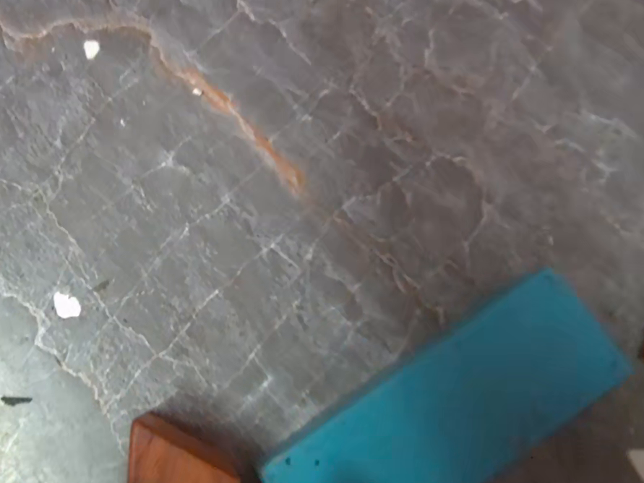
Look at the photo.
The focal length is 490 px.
Q: distance between pixel (x=379, y=408) and pixel (x=552, y=116)? Use centimetres.
Answer:
10.4cm
At what distance from the camera does pixel (x=379, y=408) appear? Use centimetres.
Answer:
12.6cm
what is distance between pixel (x=144, y=69) and pixel (x=597, y=426)
Use centimetres.
Answer:
15.9cm
depth check: pixel (x=552, y=116) vs pixel (x=144, y=69), which is farther
Answer:
pixel (x=552, y=116)
